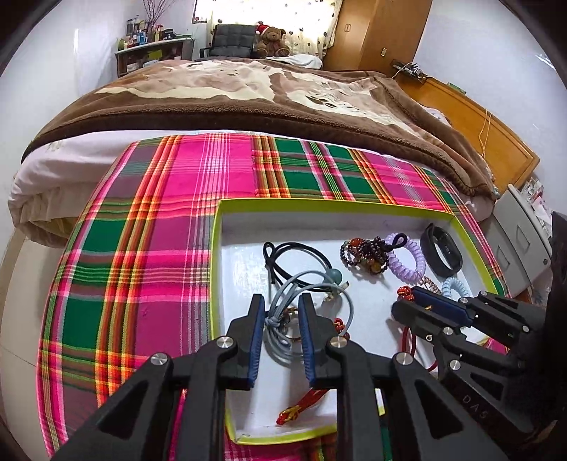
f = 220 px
Prompt: Checking: how far is pixel (303, 225) from my camera right now (centimeters)? No need to be exact.
Response: 18

Prompt: Is the distance from the camera to pixel (384, 271) greater than the distance to pixel (303, 367)?
Response: yes

Prompt: Could you estimate how far pixel (433, 338) is from the camera (centimeters)? No need to be exact.
Response: 10

Prompt: Could you estimate how far pixel (442, 323) is from the camera (centimeters)? No need to be exact.
Response: 10

